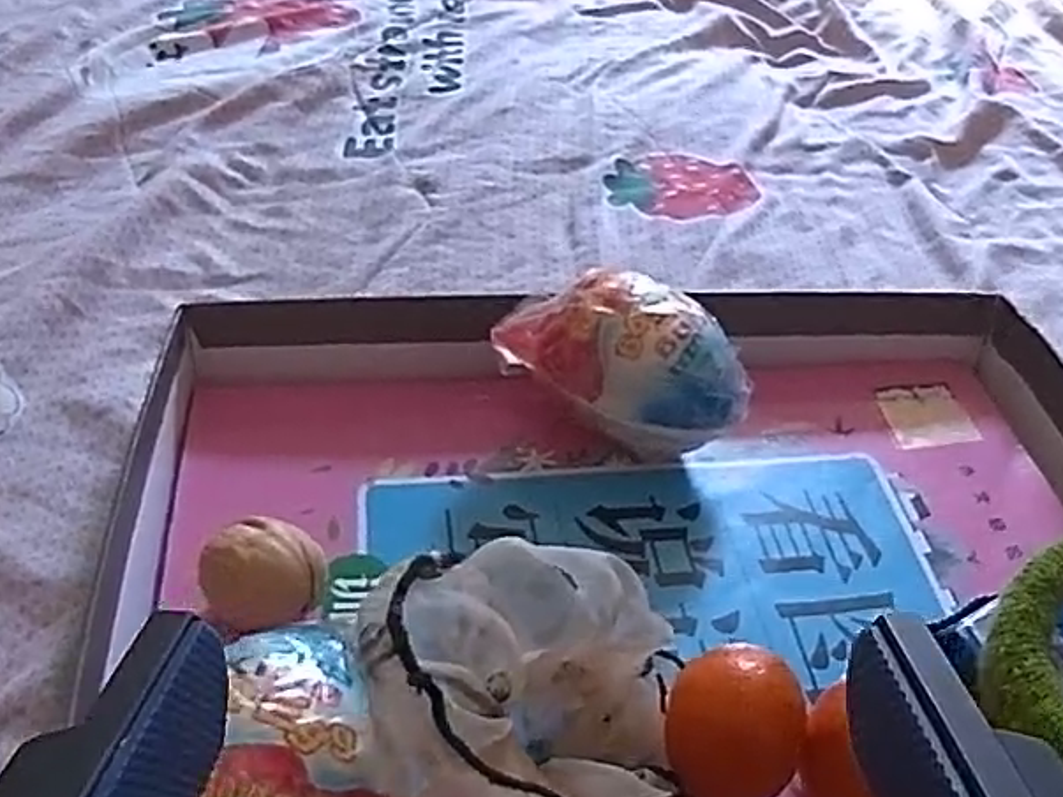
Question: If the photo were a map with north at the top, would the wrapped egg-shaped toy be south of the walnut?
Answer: no

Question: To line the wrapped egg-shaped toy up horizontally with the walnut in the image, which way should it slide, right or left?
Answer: left

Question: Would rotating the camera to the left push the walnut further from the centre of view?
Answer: no

